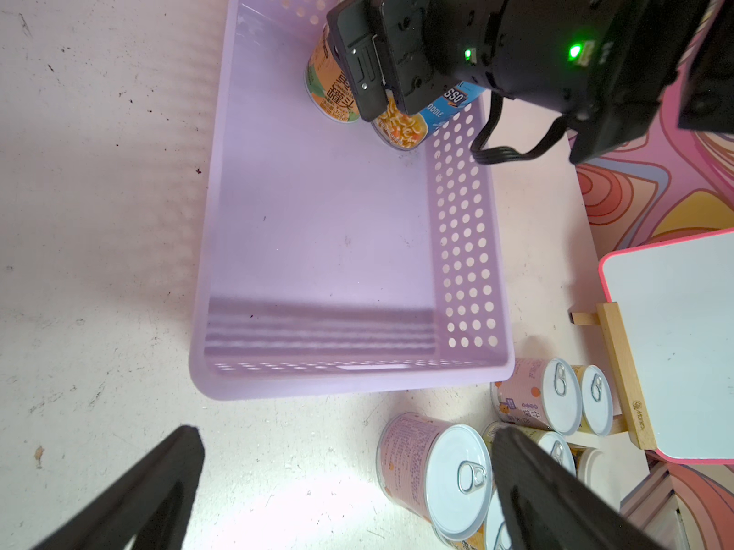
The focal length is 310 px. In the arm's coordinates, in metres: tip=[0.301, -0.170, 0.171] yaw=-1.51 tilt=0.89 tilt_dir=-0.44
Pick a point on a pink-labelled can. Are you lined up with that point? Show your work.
Pink-labelled can: at (431, 459)
Where the gripper would land, going straight down: (236, 399)
Error right in the picture ≈ 0.133 m
Error up in the picture ≈ -0.041 m
Picture right, in the arm's axes = (cos(yaw), sin(yaw)) = (cos(-1.51), sin(-1.51)) = (0.061, -0.998)
Picture up, in the arm's axes = (-sin(yaw), cos(yaw)) = (0.998, 0.061)
Move = error right × picture right + error up × picture up = 0.133 × (0.061, -0.998) + (-0.041) × (0.998, 0.061) = (-0.033, -0.135) m
Goal = tip + move = (0.301, -0.170) + (-0.033, -0.135) = (0.268, -0.305) m
Length of the move = √((-0.033)² + (-0.135)²) = 0.139 m
Lined up (within 0.02 m)? 0.139 ≥ 0.02, so no
